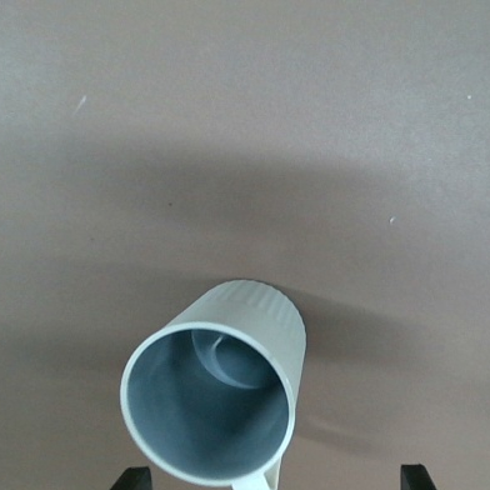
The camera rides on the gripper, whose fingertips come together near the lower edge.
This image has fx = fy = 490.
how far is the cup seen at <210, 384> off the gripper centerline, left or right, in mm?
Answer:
I'd say 50 millimeters to the left.
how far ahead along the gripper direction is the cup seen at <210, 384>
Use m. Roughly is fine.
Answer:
Around 0.14 meters forward.
